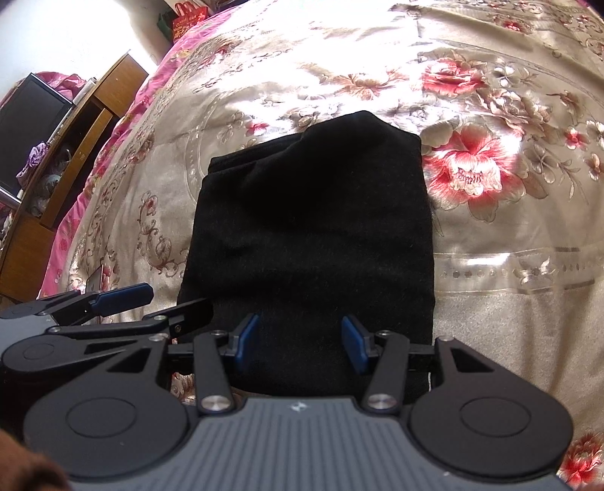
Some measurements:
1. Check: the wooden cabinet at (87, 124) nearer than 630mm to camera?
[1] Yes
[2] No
2
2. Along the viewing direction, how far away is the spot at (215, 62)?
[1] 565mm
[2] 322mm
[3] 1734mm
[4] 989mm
1
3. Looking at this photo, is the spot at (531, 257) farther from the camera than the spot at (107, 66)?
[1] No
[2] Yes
1
